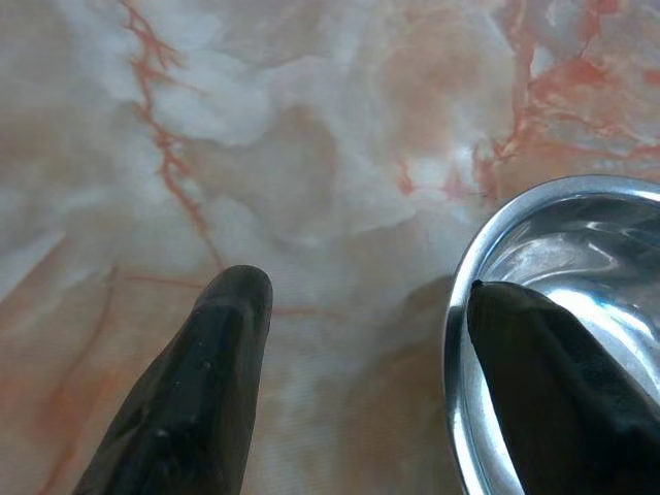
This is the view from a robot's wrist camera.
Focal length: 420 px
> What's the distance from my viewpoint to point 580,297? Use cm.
15.7
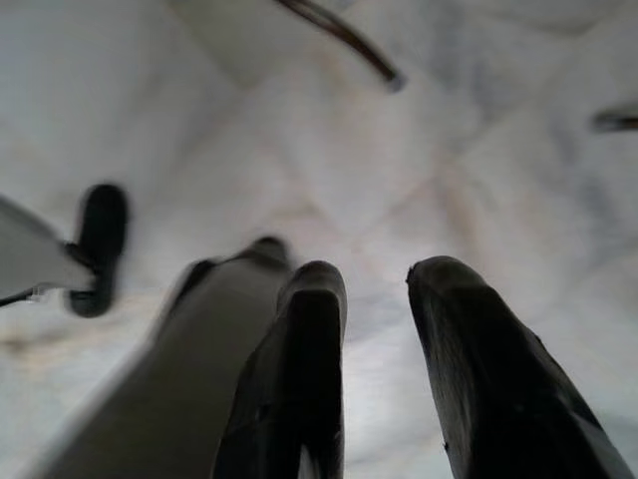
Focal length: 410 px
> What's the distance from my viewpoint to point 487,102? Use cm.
61.9
